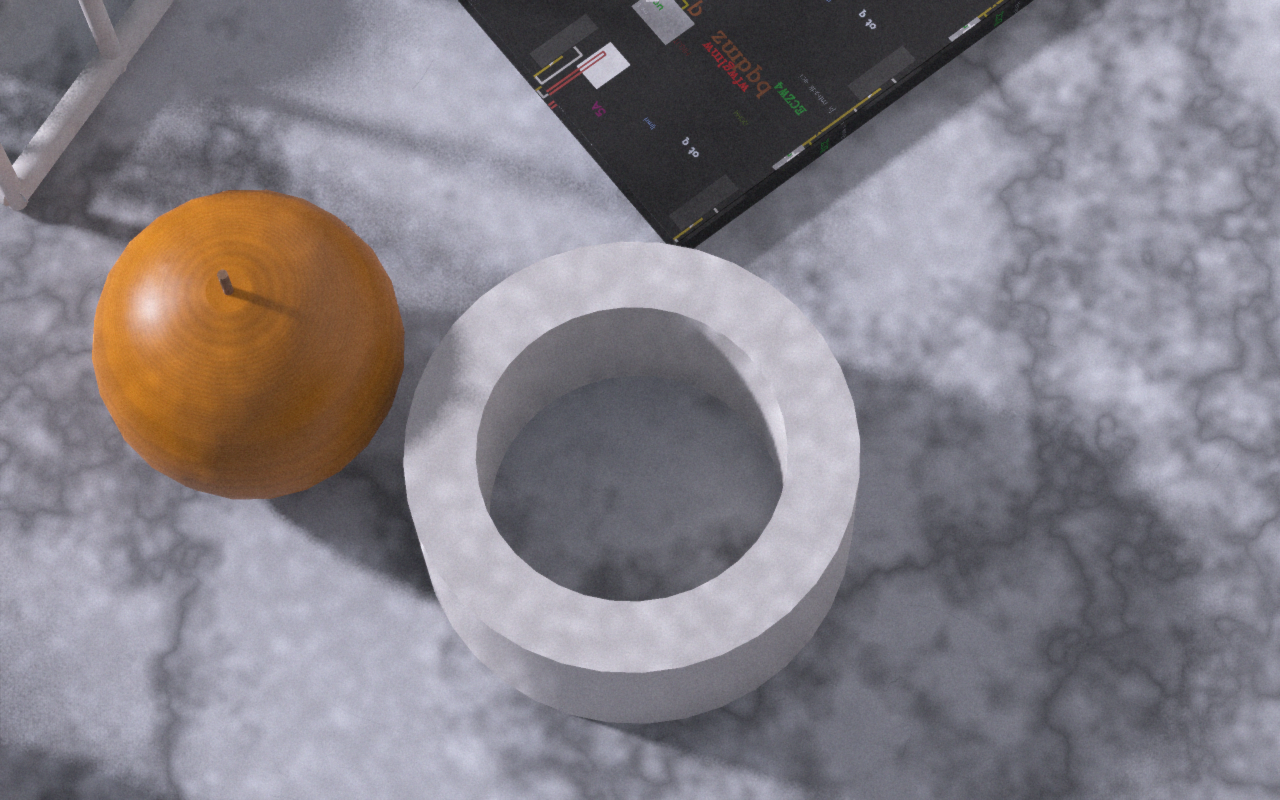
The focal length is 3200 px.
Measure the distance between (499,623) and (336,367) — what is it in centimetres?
7.4

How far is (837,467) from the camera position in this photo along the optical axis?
77.7 cm

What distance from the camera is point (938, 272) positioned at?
2.775 feet

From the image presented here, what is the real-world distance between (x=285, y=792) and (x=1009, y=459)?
20.4 centimetres

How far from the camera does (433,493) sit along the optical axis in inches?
30.60

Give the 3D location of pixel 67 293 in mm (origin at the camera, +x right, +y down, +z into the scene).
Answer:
(-152, -28, 850)

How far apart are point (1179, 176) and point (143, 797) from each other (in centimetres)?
31.6

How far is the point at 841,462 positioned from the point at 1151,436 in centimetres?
9.8

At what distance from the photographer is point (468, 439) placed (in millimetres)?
782

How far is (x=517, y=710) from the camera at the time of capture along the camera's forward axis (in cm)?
80.7

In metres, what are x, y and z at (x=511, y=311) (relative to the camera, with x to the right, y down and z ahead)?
(-0.032, -0.022, 0.793)

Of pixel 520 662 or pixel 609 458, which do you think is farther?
pixel 609 458

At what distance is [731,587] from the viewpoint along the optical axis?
76.7 cm

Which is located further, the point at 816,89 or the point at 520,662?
the point at 816,89

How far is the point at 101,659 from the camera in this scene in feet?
2.673

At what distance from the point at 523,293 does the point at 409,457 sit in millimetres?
51

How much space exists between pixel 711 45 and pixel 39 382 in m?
0.200

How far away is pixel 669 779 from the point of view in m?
0.800

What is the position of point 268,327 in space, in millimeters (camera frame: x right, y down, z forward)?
(-89, -17, 769)

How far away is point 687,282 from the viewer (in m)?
0.795
